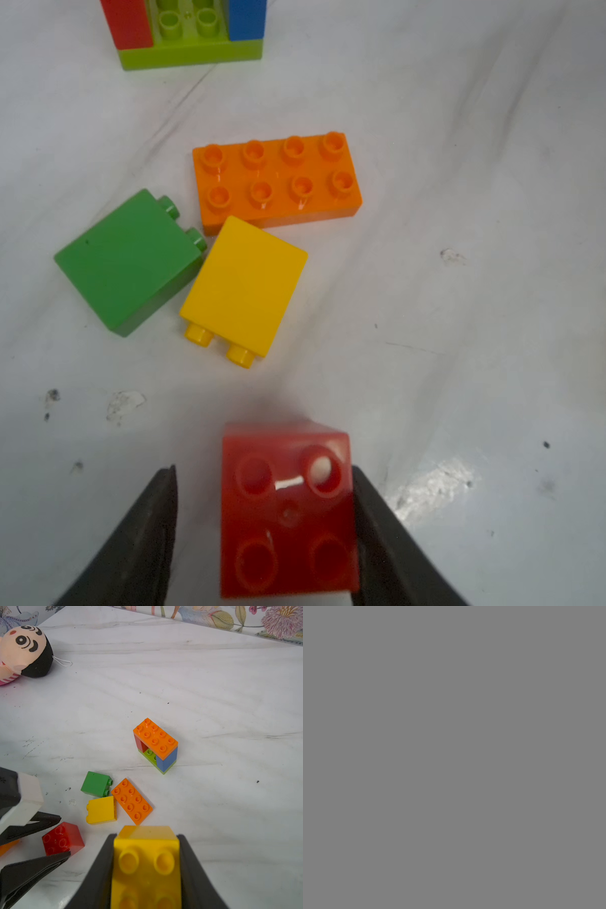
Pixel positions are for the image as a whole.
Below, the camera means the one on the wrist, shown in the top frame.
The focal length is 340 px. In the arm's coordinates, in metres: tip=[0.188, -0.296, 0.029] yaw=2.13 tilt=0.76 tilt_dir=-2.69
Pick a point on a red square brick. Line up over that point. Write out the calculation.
Red square brick: pixel (286, 514)
Where the gripper would land: (260, 487)
Gap right in the picture ≈ 0.005 m
Gap up in the picture ≈ -0.002 m
Picture right, in the arm's axes = (cos(yaw), sin(yaw)) = (cos(2.13), sin(2.13)) = (-0.531, 0.848)
Picture up, in the arm's axes = (-sin(yaw), cos(yaw)) = (-0.848, -0.531)
Move = gap right * picture right + gap up * picture up = 0.005 * (-0.531, 0.848) + (-0.002) * (-0.848, -0.531) = (-0.001, 0.005) m
Goal = tip + move = (0.188, -0.296) + (-0.001, 0.005) = (0.187, -0.291) m
Length of the move = sqrt((-0.001)^2 + 0.005^2) = 0.005 m
Lined up already (within 0.02 m)? 0.005 < 0.02, so yes
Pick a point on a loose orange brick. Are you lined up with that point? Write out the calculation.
Loose orange brick: pixel (279, 178)
Where the gripper would land: (260, 487)
Gap right in the picture ≈ 0.009 m
Gap up in the picture ≈ 0.099 m
Picture right, in the arm's axes = (cos(yaw), sin(yaw)) = (cos(2.13), sin(2.13)) = (-0.531, 0.848)
Picture up, in the arm's axes = (-sin(yaw), cos(yaw)) = (-0.848, -0.531)
Move = gap right * picture right + gap up * picture up = 0.009 * (-0.531, 0.848) + 0.099 * (-0.848, -0.531) = (-0.089, -0.045) m
Goal = tip + move = (0.188, -0.296) + (-0.089, -0.045) = (0.099, -0.341) m
Length of the move = sqrt((-0.089)^2 + (-0.045)^2) = 0.100 m
Lined up (within 0.02 m)? 0.100 >= 0.02, so no
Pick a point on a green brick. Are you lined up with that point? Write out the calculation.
Green brick: pixel (129, 263)
Where the gripper would land: (260, 487)
Gap right in the picture ≈ -0.043 m
Gap up in the picture ≈ 0.063 m
Picture right, in the arm's axes = (cos(yaw), sin(yaw)) = (cos(2.13), sin(2.13)) = (-0.531, 0.848)
Picture up, in the arm's axes = (-sin(yaw), cos(yaw)) = (-0.848, -0.531)
Move = gap right * picture right + gap up * picture up = -0.043 * (-0.531, 0.848) + 0.063 * (-0.848, -0.531) = (-0.031, -0.070) m
Goal = tip + move = (0.188, -0.296) + (-0.031, -0.070) = (0.157, -0.366) m
Length of the move = sqrt((-0.031)^2 + (-0.070)^2) = 0.077 m
Lined up (within 0.02 m)? 0.077 >= 0.02, so no
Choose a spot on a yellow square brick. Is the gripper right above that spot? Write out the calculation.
Yellow square brick: pixel (245, 286)
Where the gripper would land: (260, 487)
Gap right in the picture ≈ -0.004 m
Gap up in the picture ≈ 0.057 m
Picture right, in the arm's axes = (cos(yaw), sin(yaw)) = (cos(2.13), sin(2.13)) = (-0.531, 0.848)
Picture up, in the arm's axes = (-sin(yaw), cos(yaw)) = (-0.848, -0.531)
Move = gap right * picture right + gap up * picture up = -0.004 * (-0.531, 0.848) + 0.057 * (-0.848, -0.531) = (-0.046, -0.034) m
Goal = tip + move = (0.188, -0.296) + (-0.046, -0.034) = (0.142, -0.330) m
Length of the move = sqrt((-0.046)^2 + (-0.034)^2) = 0.057 m
Lined up (within 0.02 m)? 0.057 >= 0.02, so no
